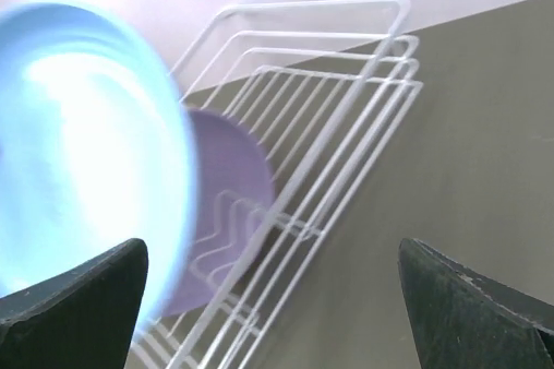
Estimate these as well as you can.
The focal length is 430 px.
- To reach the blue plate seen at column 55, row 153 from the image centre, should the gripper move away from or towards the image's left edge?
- Towards
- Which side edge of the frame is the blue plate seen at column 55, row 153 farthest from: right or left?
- Right
